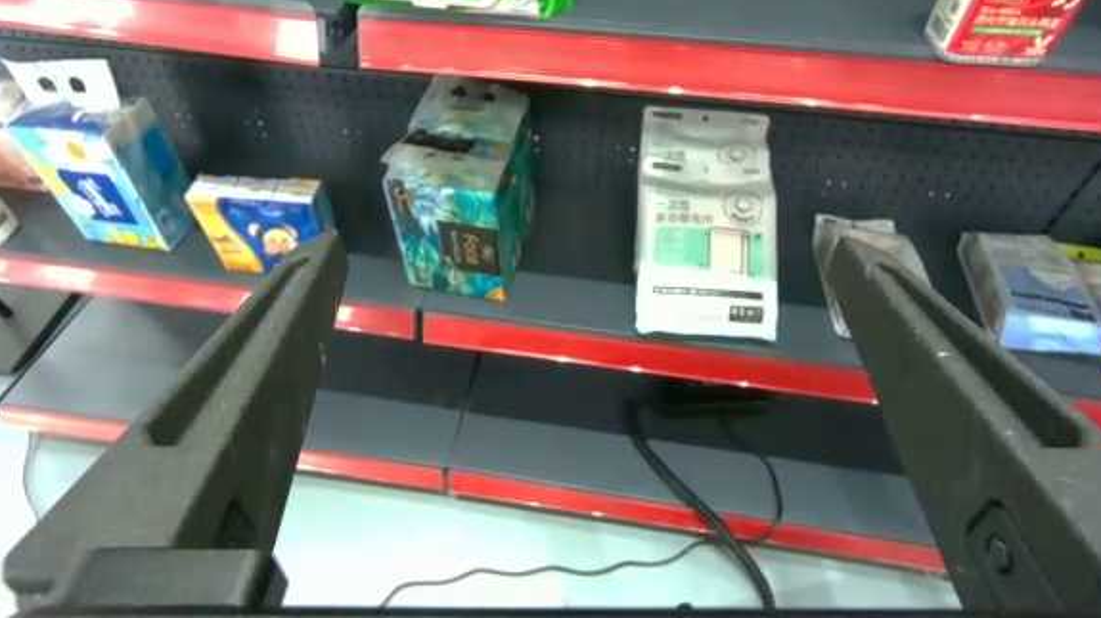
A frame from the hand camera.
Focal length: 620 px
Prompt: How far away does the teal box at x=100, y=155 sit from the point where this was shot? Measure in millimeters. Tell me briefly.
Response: Maybe 749 mm.

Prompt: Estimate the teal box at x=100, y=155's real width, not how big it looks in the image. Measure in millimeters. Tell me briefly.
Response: Something like 168 mm.

